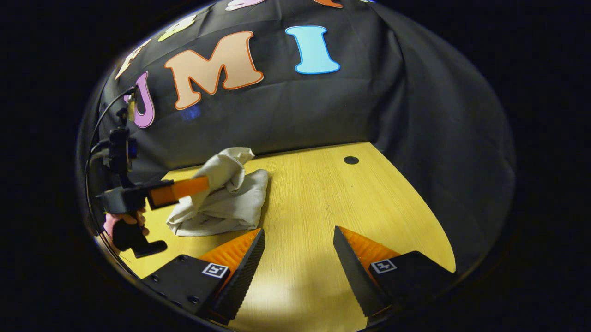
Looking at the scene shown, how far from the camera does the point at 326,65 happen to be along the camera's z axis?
1.347 feet

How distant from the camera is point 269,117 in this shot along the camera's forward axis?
53.2 centimetres

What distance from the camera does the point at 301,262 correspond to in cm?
23.8

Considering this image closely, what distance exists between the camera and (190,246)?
27.6cm

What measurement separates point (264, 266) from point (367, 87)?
0.731 m

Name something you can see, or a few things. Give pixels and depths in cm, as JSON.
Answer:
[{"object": "desk", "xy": [323, 193], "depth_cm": 40.0}]

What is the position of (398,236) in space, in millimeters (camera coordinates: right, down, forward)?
(224, 167, 234)

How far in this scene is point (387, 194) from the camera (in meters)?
0.348

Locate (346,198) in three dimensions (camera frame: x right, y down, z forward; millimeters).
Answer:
(133, 86, 371)

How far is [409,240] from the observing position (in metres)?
0.213

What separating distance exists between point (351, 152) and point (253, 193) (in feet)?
1.359

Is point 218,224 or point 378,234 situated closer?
point 378,234

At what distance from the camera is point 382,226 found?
0.885 feet

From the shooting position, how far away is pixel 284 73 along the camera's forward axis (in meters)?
0.430

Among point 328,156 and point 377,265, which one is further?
point 328,156

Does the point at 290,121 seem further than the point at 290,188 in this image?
Yes

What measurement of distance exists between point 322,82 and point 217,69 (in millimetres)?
409

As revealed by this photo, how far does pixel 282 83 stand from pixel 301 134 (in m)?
0.248
